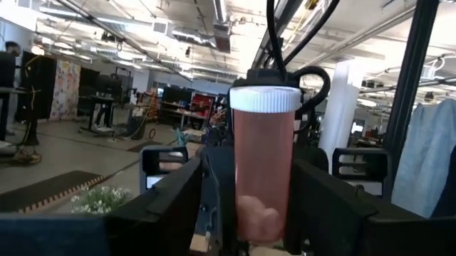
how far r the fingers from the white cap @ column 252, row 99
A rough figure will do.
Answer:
4 centimetres
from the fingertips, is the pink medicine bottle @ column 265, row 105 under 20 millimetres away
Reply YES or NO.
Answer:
NO
